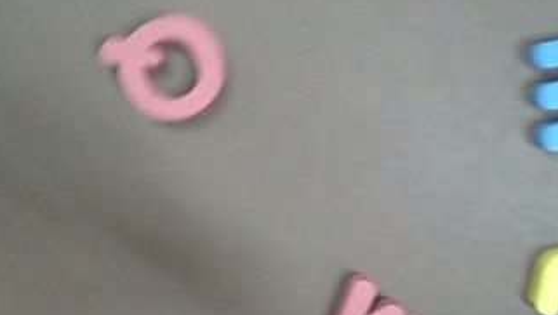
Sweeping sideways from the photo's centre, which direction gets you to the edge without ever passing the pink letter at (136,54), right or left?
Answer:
Right.
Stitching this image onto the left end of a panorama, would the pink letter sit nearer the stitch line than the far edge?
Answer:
No.
